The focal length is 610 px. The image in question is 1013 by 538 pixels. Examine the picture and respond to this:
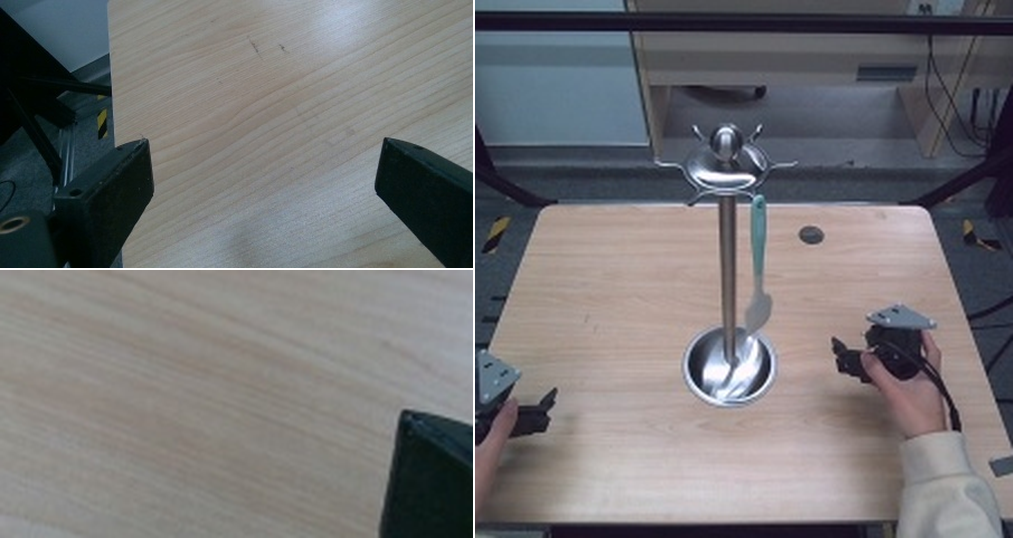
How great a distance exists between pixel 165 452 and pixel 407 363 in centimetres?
8.8

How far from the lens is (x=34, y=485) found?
0.523 feet

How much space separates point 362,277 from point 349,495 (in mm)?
91

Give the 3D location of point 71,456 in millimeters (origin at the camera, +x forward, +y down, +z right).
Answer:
(168, 15, -47)

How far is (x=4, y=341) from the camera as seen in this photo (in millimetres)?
186

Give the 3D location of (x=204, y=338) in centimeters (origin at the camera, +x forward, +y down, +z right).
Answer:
(20.3, -2.2, -1.1)

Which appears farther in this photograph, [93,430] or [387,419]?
[387,419]

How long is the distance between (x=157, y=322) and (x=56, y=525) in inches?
3.14

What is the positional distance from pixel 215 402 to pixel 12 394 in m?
0.062

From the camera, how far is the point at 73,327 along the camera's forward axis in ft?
0.638

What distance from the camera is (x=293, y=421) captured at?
19.1cm

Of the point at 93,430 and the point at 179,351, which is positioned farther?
the point at 179,351

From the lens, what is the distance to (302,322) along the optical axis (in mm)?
216

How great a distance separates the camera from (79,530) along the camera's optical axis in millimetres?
155

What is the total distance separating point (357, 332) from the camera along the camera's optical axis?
8.59 inches

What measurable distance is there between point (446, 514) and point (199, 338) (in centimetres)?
12.2

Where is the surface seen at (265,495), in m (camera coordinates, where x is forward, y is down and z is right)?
(0.174, 0.025, 0.007)

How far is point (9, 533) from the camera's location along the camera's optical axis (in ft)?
0.493

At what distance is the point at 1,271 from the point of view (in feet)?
0.666
